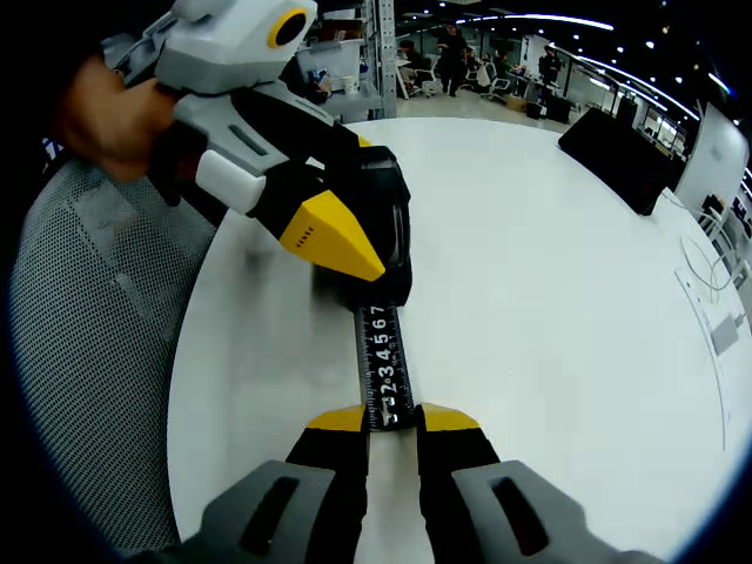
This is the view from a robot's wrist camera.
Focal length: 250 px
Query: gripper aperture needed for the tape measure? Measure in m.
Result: The tape measure: about 0.024 meters.
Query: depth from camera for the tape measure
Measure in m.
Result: About 0.115 meters.
